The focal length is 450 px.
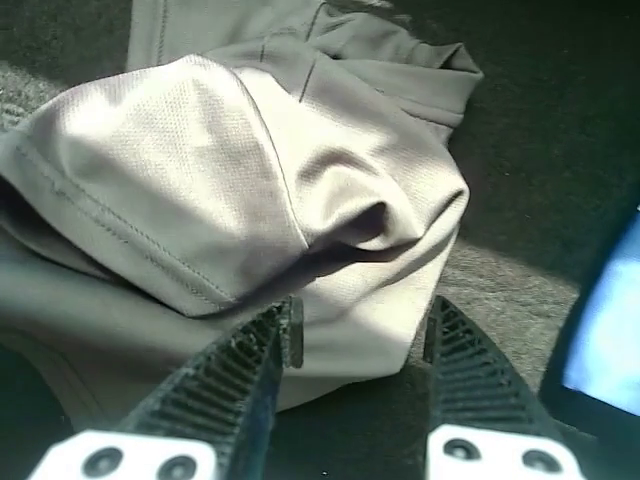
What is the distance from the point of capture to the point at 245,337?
114 mm

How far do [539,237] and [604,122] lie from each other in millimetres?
70

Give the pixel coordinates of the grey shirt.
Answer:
[230, 190]

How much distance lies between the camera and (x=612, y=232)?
246mm

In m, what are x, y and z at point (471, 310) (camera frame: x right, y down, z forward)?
(0.086, 0.042, 0.251)

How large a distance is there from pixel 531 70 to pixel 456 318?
0.18 metres

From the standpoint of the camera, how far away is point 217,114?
176 millimetres

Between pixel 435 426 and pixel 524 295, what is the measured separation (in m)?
0.19

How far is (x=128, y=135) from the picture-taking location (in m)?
0.18

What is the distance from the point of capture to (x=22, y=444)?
0.843 ft

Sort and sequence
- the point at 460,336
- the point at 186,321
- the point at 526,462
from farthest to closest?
the point at 186,321
the point at 460,336
the point at 526,462

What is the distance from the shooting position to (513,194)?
24.8 centimetres

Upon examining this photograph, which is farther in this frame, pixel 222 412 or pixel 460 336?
pixel 460 336

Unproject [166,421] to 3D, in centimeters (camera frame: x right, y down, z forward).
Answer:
(-2.8, 3.5, 8.5)

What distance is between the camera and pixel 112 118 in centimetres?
17.6

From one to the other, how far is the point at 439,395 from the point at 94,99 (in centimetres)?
16.5

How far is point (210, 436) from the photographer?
83mm
